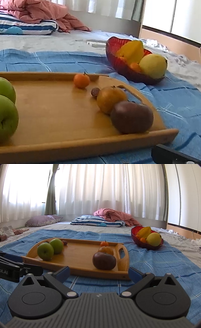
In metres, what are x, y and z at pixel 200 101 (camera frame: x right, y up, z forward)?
(0.297, -0.045, 0.557)

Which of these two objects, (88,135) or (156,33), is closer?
(88,135)

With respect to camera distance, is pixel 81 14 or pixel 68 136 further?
pixel 81 14

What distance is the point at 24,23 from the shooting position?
103.7 cm

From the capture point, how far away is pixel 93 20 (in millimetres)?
1808

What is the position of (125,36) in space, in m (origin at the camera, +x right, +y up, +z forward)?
(0.222, 0.384, 1.730)

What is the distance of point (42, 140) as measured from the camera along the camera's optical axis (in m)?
0.247

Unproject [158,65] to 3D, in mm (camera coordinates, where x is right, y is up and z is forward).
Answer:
(170, 50, 594)

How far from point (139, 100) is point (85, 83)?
0.116 meters

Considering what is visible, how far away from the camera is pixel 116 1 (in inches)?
72.86

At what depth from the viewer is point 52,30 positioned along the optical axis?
112.7cm

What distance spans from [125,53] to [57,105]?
1.169 feet

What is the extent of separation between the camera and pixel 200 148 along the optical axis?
0.308 meters

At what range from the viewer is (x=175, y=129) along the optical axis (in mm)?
321

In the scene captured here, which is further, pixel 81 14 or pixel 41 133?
pixel 81 14

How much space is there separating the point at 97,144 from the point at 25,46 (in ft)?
2.045

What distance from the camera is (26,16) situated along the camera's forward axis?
104.9 cm

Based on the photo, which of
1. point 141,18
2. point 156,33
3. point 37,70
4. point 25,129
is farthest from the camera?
point 141,18

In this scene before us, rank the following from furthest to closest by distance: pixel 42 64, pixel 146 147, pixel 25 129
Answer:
pixel 42 64
pixel 146 147
pixel 25 129

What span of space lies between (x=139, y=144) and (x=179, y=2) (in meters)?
1.454

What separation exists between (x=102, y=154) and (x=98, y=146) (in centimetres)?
1.8

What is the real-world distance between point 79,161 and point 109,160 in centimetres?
3.9

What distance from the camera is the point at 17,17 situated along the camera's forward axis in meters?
1.040
